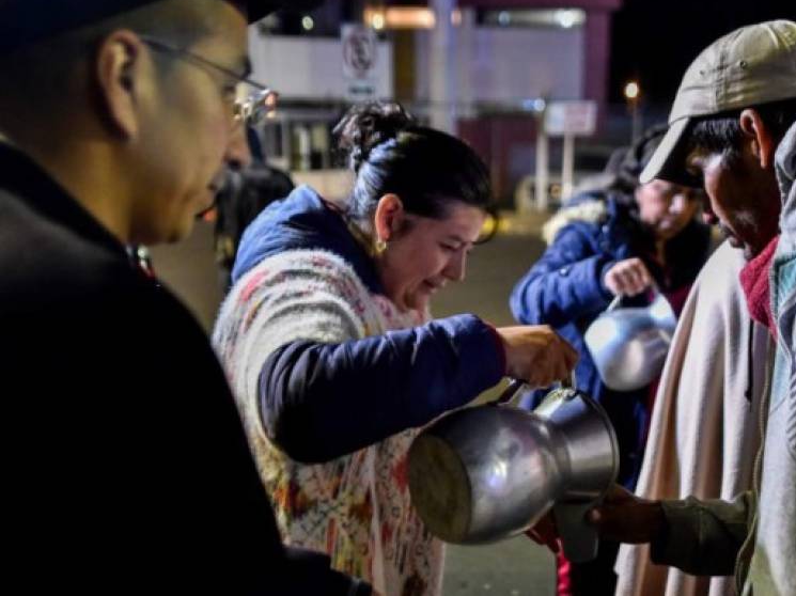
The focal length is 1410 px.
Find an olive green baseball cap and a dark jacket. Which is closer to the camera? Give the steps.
Olive green baseball cap: at (746, 81), depth ≈ 148.4 cm
Dark jacket: at (587, 294), depth ≈ 230.6 cm
Comparison: 148.4 < 230.6
Answer: olive green baseball cap
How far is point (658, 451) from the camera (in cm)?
194.5
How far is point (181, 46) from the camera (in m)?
1.096
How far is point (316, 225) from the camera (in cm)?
156.1
